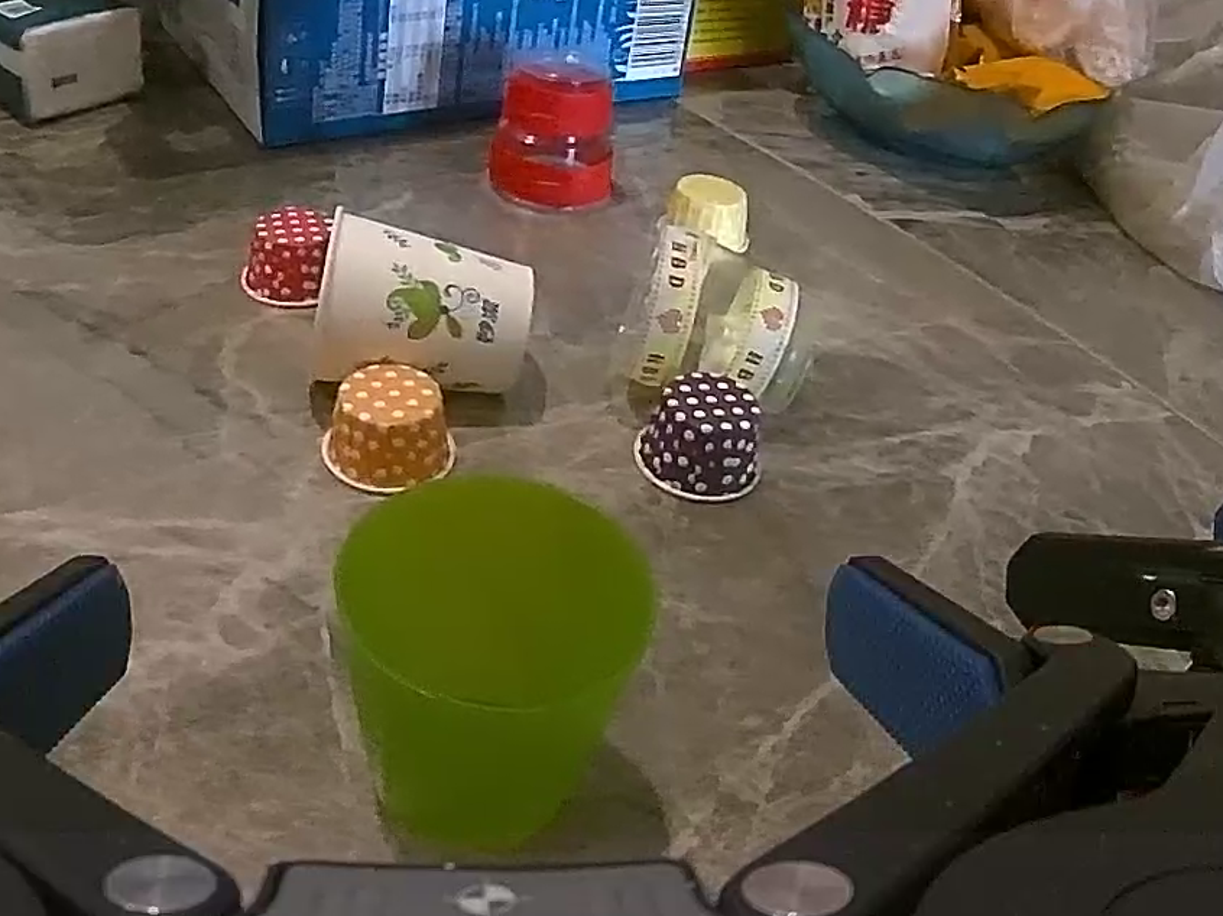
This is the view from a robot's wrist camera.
- Would the test x < width / 2 evaluate to true for the bowl at (944, 110)?
= no
- If this photo were flipped top-to-bottom, on which side would the bowl at (944, 110) appear, left or right?
= right
